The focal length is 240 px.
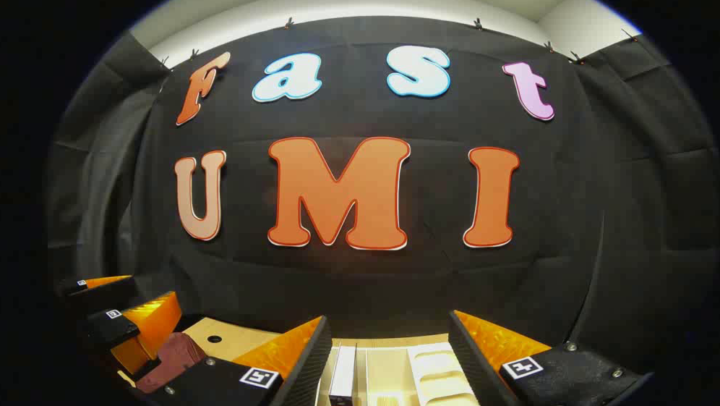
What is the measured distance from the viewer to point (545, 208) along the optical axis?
561mm

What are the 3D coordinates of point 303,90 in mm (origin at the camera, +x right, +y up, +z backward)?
(-180, 391, -622)

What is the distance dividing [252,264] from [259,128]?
0.45 metres

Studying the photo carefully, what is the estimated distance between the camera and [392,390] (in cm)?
34.8

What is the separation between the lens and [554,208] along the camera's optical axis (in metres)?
0.56

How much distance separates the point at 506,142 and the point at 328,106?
530 millimetres

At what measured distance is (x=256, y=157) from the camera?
23.84 inches

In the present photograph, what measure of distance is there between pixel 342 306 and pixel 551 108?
3.444 ft

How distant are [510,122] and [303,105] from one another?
62.7 centimetres

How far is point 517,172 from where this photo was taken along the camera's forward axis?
561 millimetres

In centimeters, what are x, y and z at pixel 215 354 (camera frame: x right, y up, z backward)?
(-46.5, -51.2, -45.8)

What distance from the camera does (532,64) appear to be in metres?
0.56

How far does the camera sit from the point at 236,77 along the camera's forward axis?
0.61 meters

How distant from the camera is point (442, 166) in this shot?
0.57 metres

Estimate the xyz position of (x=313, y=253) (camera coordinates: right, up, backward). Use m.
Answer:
(-0.127, -0.153, -0.602)

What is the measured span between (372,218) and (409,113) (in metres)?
0.34

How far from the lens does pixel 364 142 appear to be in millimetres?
578

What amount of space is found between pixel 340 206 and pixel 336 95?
36.2cm
